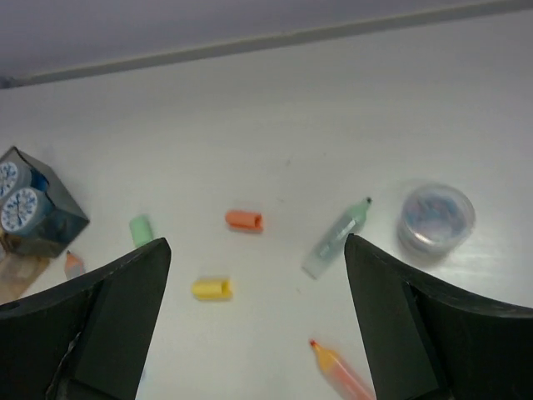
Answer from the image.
Prompt: After rotating the photo 90 degrees counterclockwise, is the orange eraser at (239, 220) lower or higher than the green eraser at (139, 225)?
A: lower B: higher
Response: B

Prompt: Which arrow key, left or right, moves a cursor on this image from the orange eraser at (239, 220) toward the green eraser at (139, 225)?
A: right B: left
Response: B

